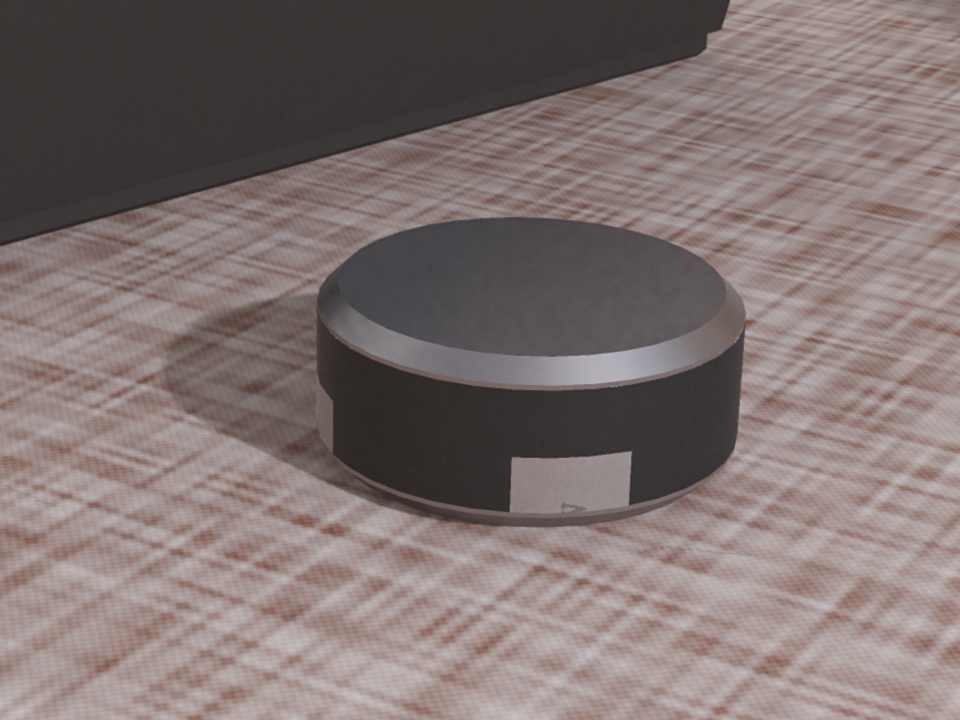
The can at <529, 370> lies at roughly 451 mm from the camera.
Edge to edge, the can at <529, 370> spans 83 mm.
